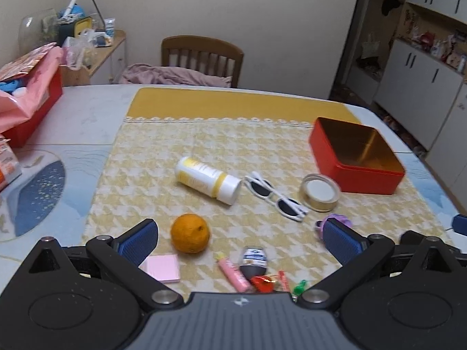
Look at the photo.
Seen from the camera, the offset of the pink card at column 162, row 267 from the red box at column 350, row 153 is 38.5 cm left, 16.0 cm down and 30.8 cm back.
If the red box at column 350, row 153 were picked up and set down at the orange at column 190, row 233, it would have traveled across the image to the left.
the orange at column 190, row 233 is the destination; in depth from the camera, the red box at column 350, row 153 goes closer
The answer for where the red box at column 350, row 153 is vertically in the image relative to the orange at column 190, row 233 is up.
